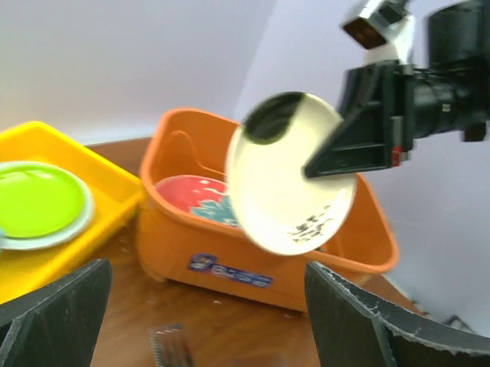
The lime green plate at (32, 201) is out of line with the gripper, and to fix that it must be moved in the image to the right.
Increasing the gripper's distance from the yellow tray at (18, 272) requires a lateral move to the right.
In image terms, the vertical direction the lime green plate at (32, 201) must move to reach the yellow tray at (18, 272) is down.
